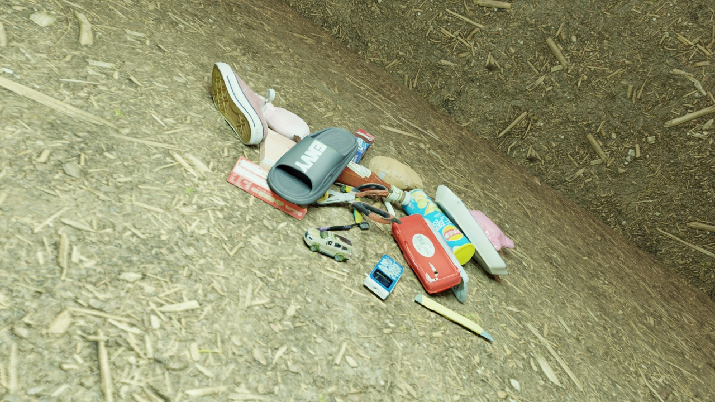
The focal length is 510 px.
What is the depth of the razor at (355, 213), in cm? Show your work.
Edges: (344, 185), (361, 221)
True size across the view ≈ 8.7 cm
Apparent size = √((361 − 344)² + (221 − 185)²) = 40 px
Distance = focal length × true size ÷ apparent size = 510 × 8.7 ÷ 40 = 110.9 cm
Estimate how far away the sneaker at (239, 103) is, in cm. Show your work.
Edges: (212, 69), (265, 137)
True size across the view ≈ 18.9 cm
Apparent size = √((265 − 212)² + (137 − 69)²) = 86 px
Distance = focal length × true size ÷ apparent size = 510 × 18.9 ÷ 86 = 112.1 cm
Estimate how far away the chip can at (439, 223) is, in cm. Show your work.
Edges: (408, 192), (472, 256)
True size across the view ≈ 21.6 cm
Apparent size = √((472 − 408)² + (256 − 192)²) = 91 px
Distance = focal length × true size ÷ apparent size = 510 × 21.6 ÷ 91 = 121.1 cm
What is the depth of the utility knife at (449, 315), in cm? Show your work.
Edges: (414, 297), (493, 338)
True size across the view ≈ 16.5 cm
Apparent size = √((493 − 414)² + (338 − 297)²) = 89 px
Distance = focal length × true size ÷ apparent size = 510 × 16.5 ÷ 89 = 94.6 cm
